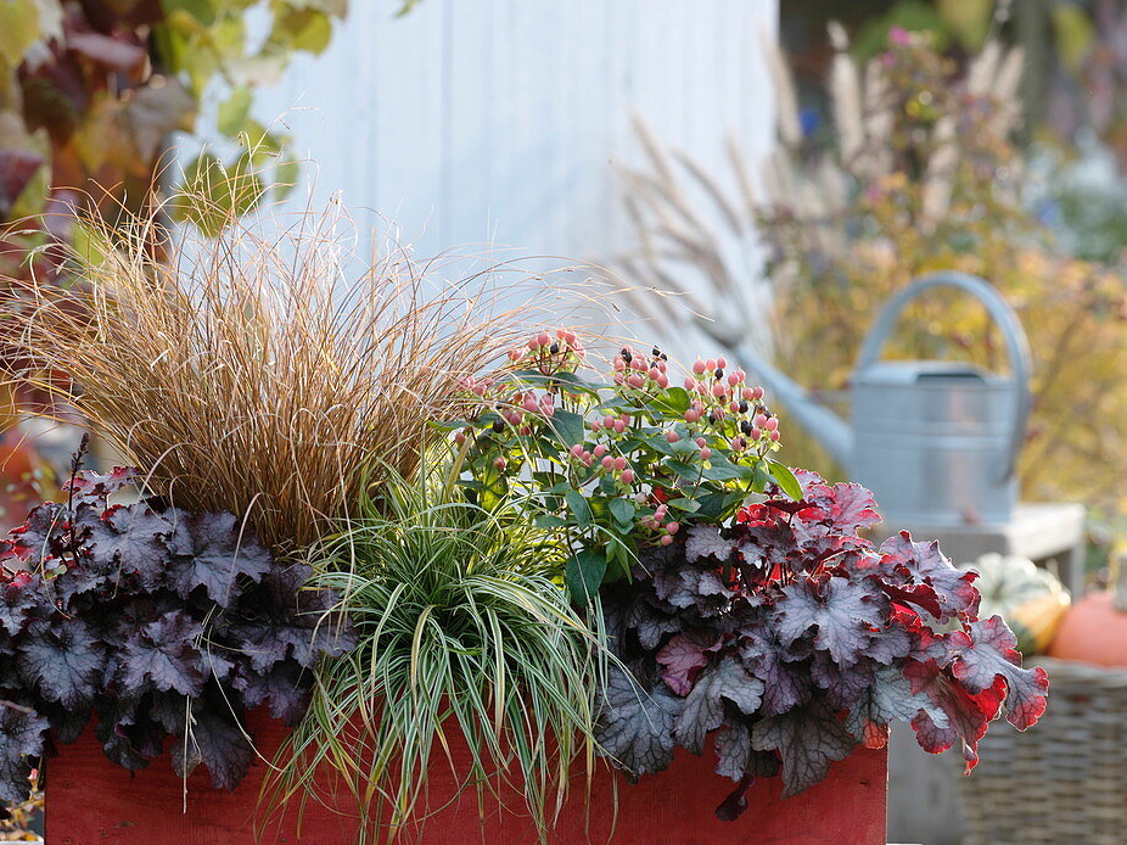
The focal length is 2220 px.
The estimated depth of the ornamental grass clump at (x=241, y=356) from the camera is 1.56 m.
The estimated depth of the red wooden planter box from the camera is 1.54 m.
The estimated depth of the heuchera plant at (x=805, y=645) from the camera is 1.51 m.
